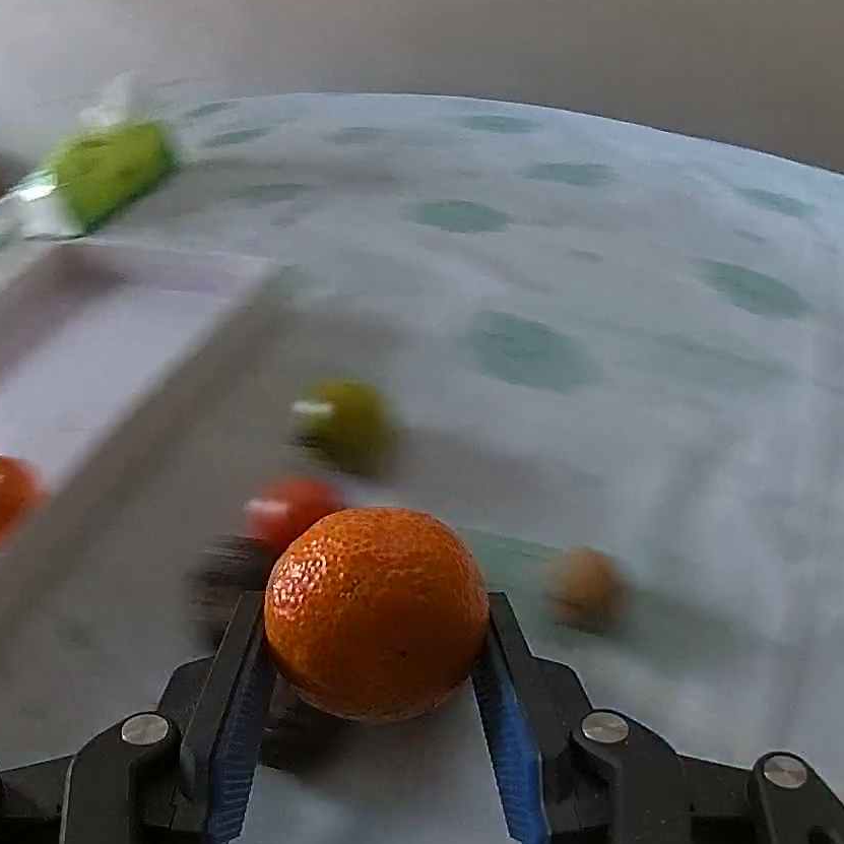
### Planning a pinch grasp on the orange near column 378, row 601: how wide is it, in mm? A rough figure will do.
38 mm

